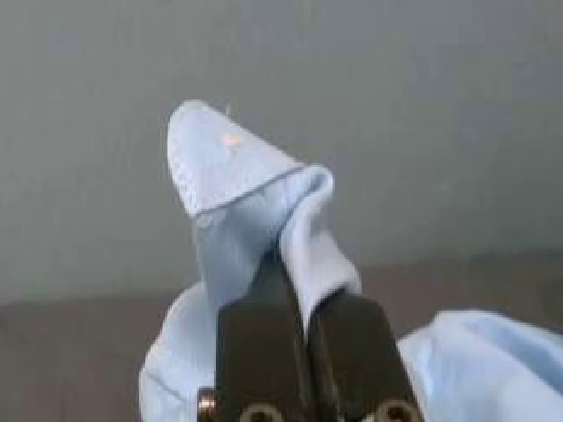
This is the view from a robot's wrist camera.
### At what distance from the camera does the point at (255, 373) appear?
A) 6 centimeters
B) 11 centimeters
B

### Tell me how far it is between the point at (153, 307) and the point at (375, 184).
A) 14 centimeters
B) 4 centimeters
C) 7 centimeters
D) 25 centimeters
D

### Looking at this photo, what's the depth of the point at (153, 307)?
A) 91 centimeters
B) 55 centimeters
B

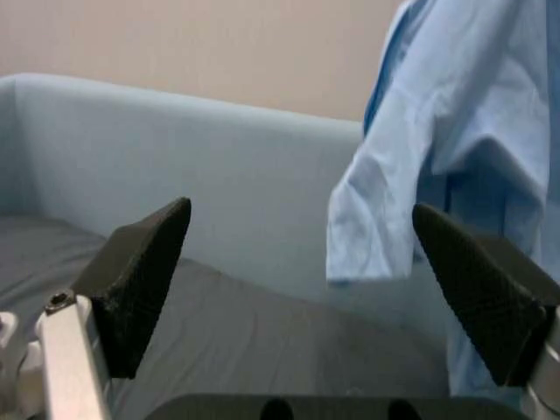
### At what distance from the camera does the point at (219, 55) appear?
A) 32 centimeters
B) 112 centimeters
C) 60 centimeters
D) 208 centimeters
C

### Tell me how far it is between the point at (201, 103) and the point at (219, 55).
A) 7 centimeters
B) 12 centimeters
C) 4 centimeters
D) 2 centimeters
B

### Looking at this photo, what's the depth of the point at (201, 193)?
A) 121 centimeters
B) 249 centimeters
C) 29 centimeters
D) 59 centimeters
D

